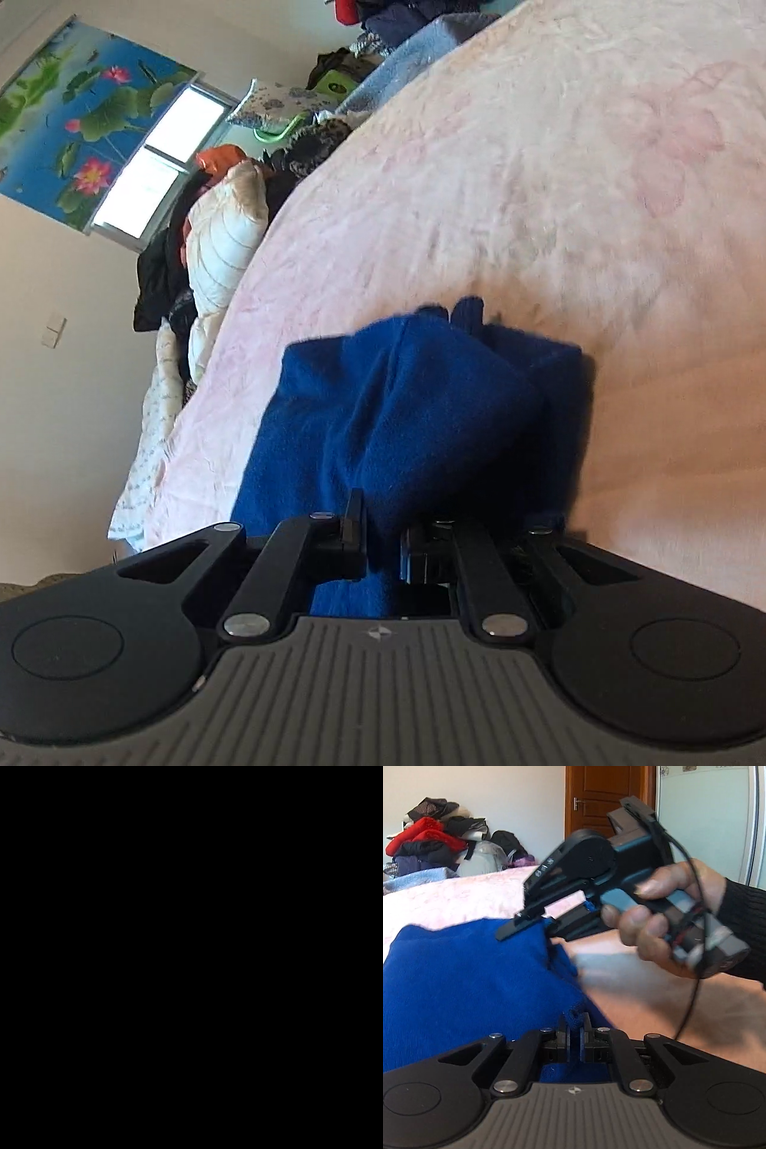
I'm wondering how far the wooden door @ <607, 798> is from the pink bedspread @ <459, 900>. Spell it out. Two hundred thirty-two centimetres
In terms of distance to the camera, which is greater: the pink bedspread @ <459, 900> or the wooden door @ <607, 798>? The wooden door
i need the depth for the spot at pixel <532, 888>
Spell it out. Eighteen centimetres
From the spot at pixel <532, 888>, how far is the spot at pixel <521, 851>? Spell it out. Two hundred seven centimetres
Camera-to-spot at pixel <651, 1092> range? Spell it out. Five centimetres
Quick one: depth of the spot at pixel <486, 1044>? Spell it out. Eight centimetres
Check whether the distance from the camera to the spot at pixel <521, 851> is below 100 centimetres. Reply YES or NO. NO
